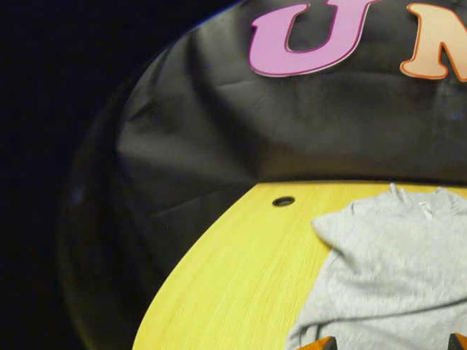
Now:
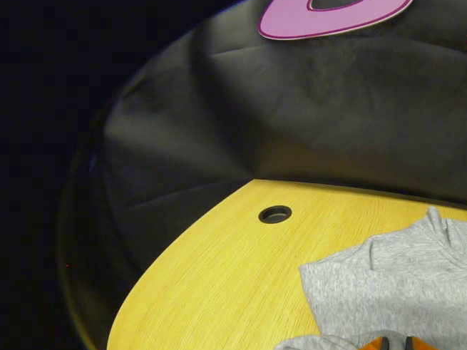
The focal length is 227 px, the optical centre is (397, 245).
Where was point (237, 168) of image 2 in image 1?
[245, 176]
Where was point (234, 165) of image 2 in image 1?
[242, 173]
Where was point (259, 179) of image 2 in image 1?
[263, 182]
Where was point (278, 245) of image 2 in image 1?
[293, 216]
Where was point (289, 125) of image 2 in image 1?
[286, 140]
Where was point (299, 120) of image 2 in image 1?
[293, 136]
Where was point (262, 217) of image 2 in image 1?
[274, 204]
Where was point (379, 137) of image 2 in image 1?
[349, 142]
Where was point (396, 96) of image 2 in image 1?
[357, 113]
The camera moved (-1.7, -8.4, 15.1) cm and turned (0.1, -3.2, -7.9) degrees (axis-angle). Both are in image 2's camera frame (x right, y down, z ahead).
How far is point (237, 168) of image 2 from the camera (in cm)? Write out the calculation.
Match in image 1: (245, 176)
Lens distortion: too large to triangulate
Estimated depth: about 34.9 cm
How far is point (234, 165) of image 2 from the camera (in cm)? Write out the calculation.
Match in image 1: (242, 173)
Lens distortion: too large to triangulate
Estimated depth: about 34.1 cm
